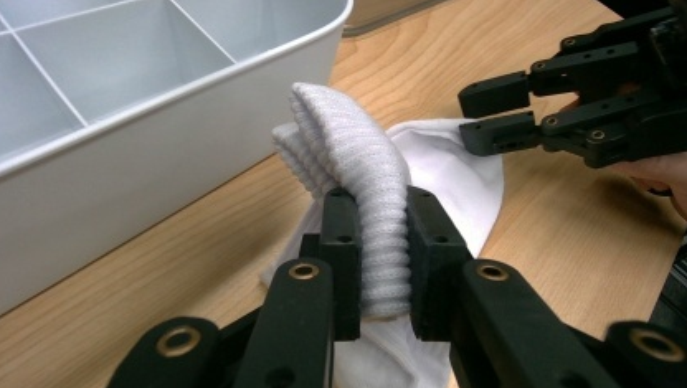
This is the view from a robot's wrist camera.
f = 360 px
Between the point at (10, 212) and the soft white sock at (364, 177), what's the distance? About 6.2 in.
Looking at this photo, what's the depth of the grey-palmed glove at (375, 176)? I can't find the grey-palmed glove in this picture.
